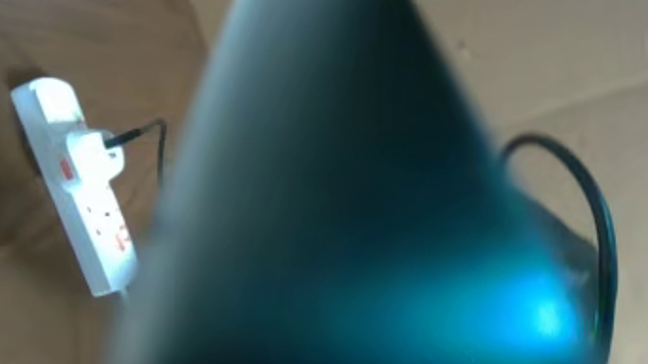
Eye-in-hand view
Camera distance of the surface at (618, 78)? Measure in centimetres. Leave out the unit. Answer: 80.6
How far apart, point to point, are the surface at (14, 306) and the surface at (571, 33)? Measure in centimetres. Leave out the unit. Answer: 71.7
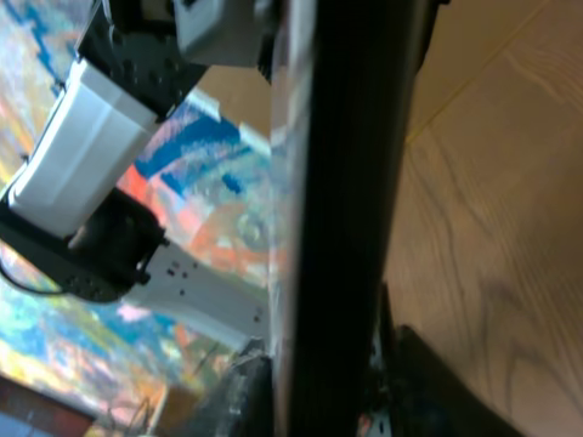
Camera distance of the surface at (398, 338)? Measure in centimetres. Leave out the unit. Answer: 8.6
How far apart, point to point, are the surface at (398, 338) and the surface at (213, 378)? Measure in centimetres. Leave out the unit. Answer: 160.4
